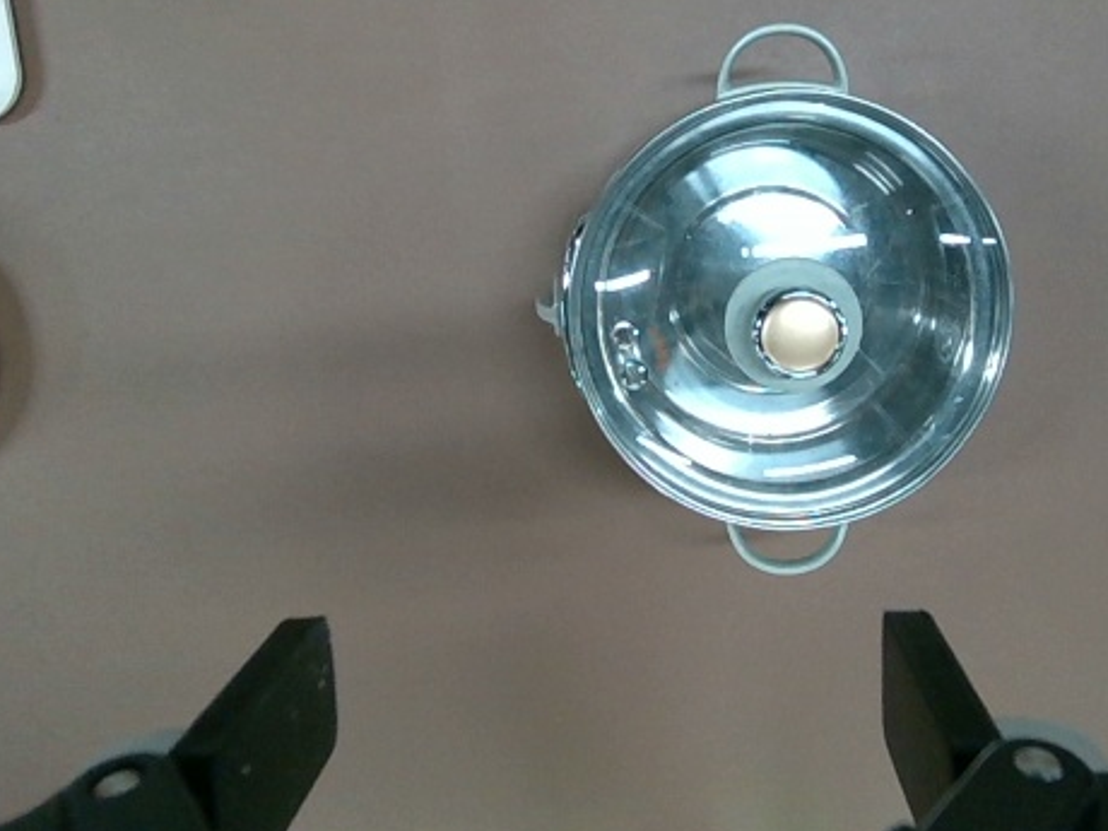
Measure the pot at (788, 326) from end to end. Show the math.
Real span ~ 24.1 cm
Edge pixels: (636, 471), (941, 145)
Span in pixels = sqrt((941 - 636)**2 + (471 - 145)**2) = 446 px
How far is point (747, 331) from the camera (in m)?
0.469
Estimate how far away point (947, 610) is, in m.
0.661
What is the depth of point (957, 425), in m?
0.515
